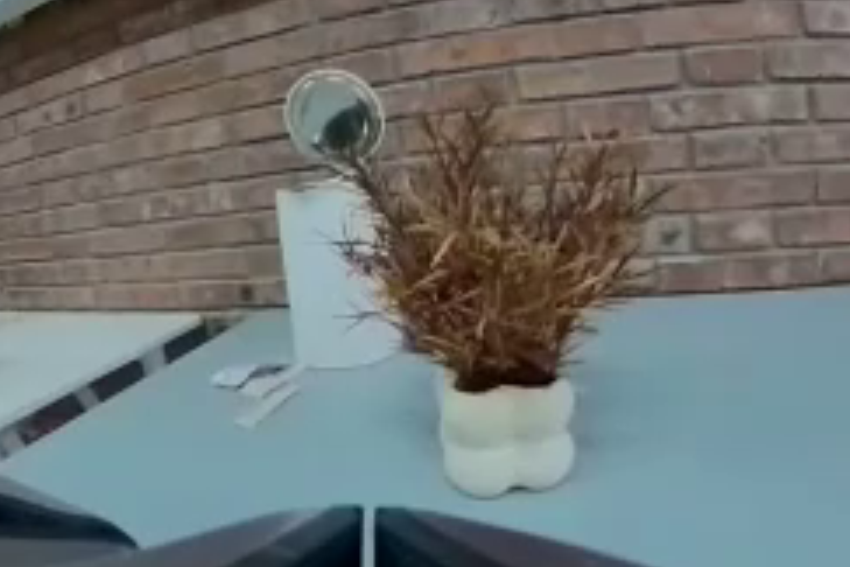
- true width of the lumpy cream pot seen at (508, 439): 8.9cm
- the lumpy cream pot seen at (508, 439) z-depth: 33.3cm
